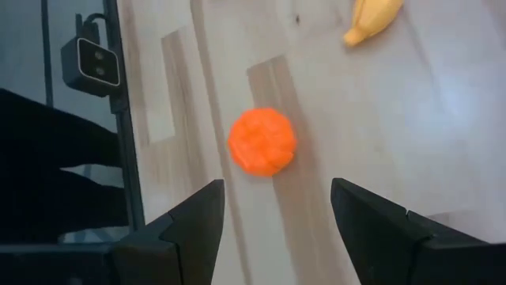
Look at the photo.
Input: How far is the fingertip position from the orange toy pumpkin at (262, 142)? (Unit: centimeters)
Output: 7.7 centimeters
